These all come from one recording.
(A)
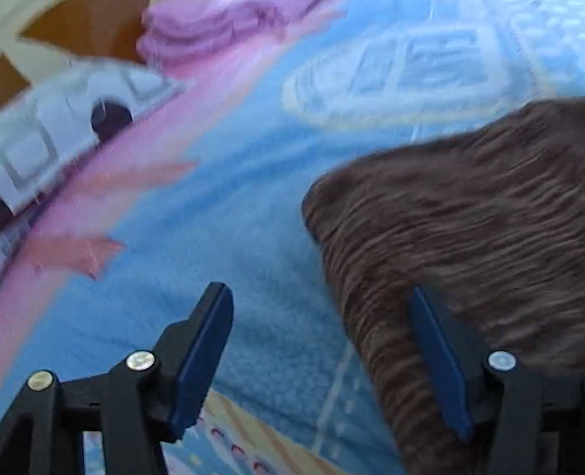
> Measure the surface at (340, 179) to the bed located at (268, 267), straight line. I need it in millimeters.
70
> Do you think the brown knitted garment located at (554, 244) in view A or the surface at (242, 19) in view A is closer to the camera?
brown knitted garment located at (554, 244) in view A
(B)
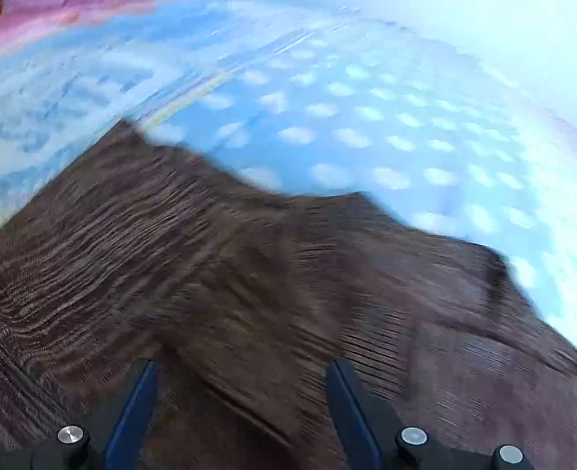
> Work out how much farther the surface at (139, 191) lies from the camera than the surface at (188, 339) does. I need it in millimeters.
57
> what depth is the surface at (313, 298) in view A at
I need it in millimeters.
193
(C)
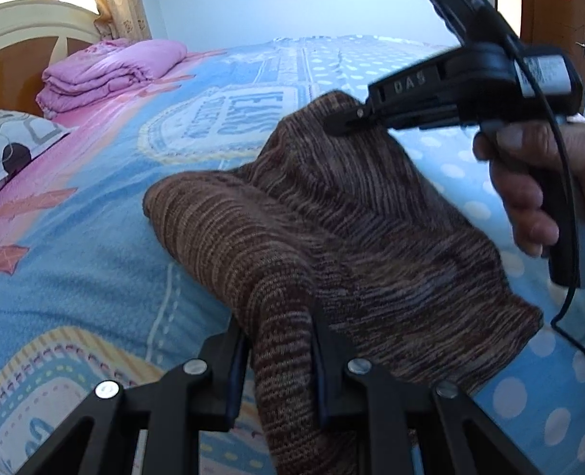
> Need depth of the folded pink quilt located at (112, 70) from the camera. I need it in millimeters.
693
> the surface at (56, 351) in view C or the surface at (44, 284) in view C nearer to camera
surface at (56, 351) in view C
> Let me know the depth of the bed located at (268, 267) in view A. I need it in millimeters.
221
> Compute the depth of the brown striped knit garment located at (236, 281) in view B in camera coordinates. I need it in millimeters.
177
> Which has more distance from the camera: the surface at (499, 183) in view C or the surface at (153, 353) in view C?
surface at (153, 353) in view C
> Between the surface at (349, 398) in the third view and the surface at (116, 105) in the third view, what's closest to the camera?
surface at (349, 398) in the third view
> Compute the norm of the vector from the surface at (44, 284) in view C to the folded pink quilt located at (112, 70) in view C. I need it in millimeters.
833
